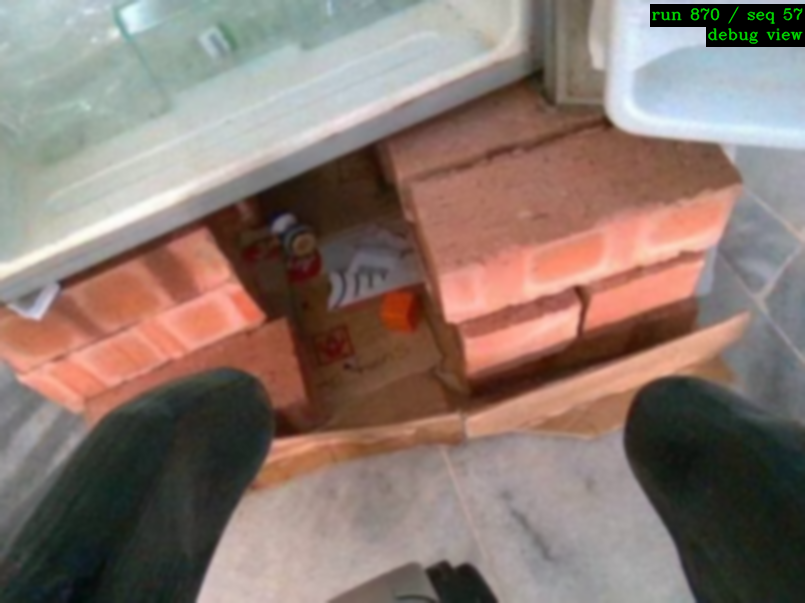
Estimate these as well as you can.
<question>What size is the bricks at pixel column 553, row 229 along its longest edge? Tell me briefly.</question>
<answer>Physically, the bricks at pixel column 553, row 229 is about 0.200 m in length.</answer>
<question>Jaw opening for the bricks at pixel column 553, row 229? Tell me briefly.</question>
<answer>The bricks at pixel column 553, row 229 is approximately 0.100 m in width.</answer>
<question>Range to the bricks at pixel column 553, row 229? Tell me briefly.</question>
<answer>Measured from the camera, the bricks at pixel column 553, row 229 is 0.391 m away.</answer>
